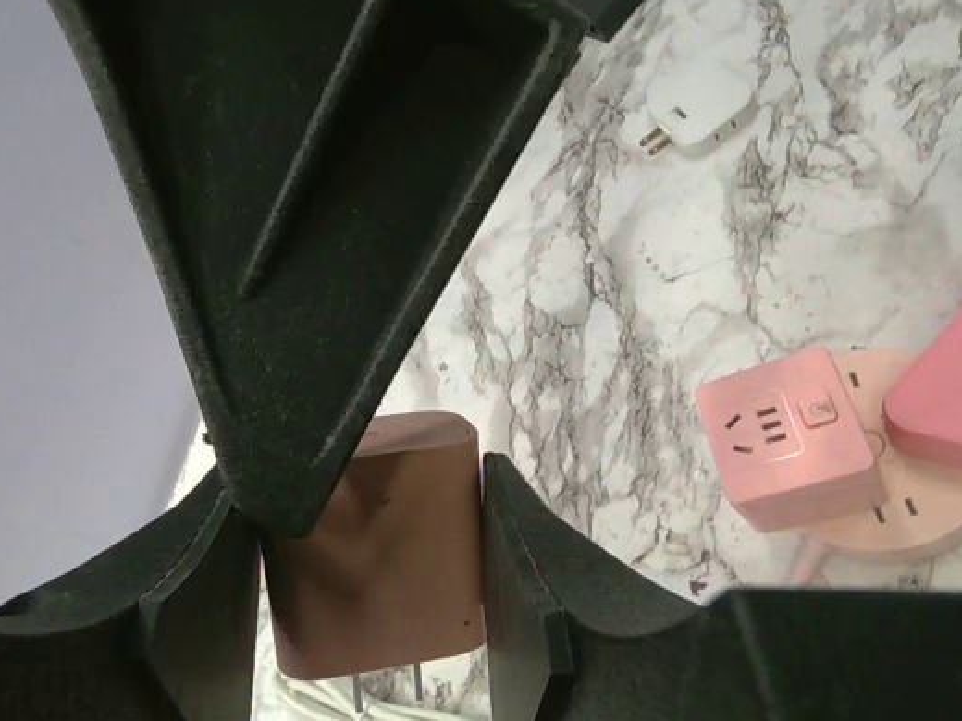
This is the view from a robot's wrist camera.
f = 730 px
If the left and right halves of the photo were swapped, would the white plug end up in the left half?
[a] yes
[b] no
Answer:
[a]
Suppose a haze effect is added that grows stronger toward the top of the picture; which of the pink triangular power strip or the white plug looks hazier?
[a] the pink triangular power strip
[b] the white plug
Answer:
[b]
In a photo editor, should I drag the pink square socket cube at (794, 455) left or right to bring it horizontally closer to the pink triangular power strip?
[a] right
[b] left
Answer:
[a]
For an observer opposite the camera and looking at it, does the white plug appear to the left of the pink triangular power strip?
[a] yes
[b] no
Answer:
[b]
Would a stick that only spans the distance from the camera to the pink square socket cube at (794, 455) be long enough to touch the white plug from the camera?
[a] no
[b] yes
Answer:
[a]
